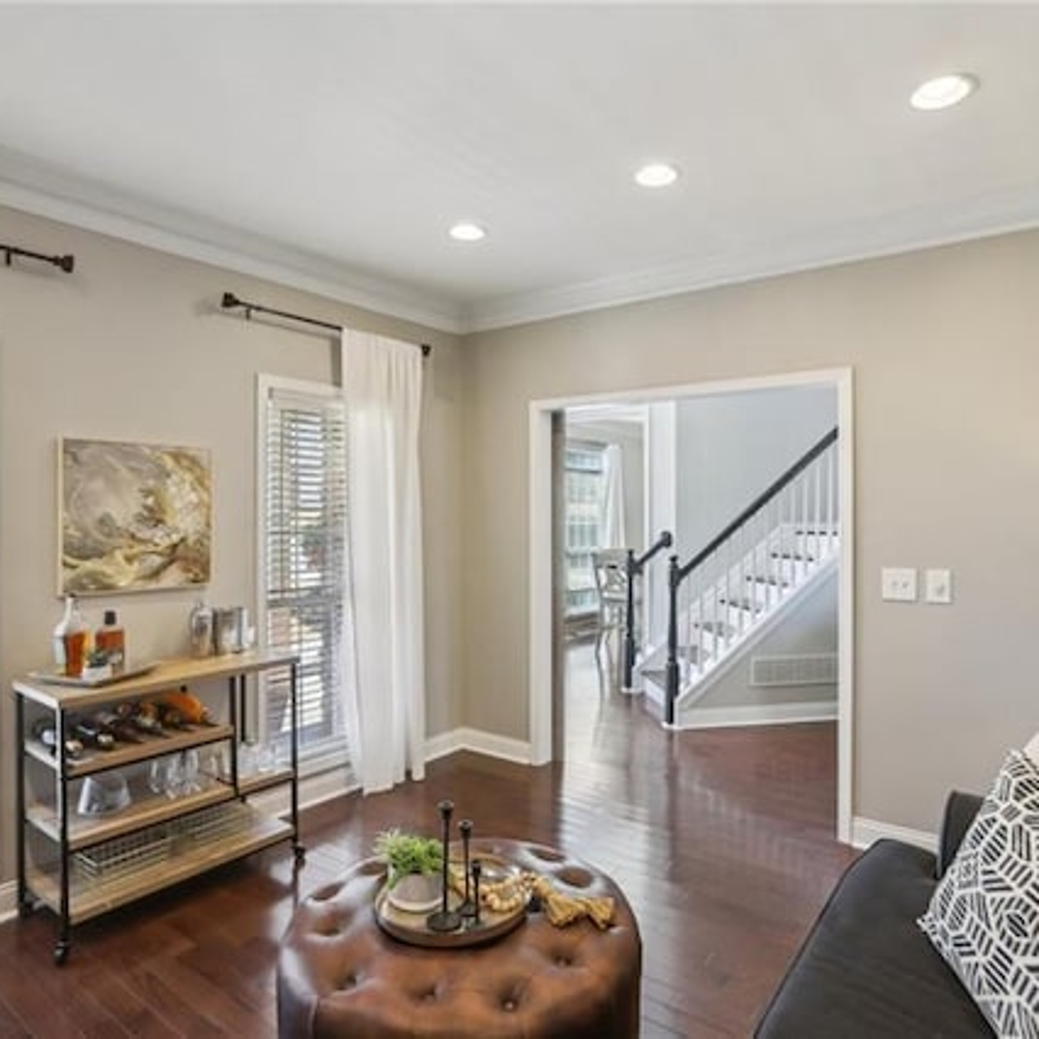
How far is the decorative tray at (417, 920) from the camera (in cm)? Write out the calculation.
Edges: (376, 926), (519, 898)
Real size: about 36.2 cm
Size in pixels = sqrt((519 - 376)^2 + (926 - 898)^2) = 146 px
Focal length: about 720 px
Depth = focal length * real size / size in pixels = 720 * 36.2 / 146 = 178.5 cm
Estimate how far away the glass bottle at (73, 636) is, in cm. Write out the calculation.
Edges: (70, 595), (70, 678)
Real size: about 31.0 cm
Size in pixels = 678 - 595 = 83 px
Depth = focal length * real size / size in pixels = 720 * 31.0 / 83 = 268.9 cm
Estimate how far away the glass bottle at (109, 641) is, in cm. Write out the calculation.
Edges: (112, 609), (112, 673)
Real size: about 24.9 cm
Size in pixels = 673 - 609 = 64 px
Depth = focal length * real size / size in pixels = 720 * 24.9 / 64 = 280.1 cm
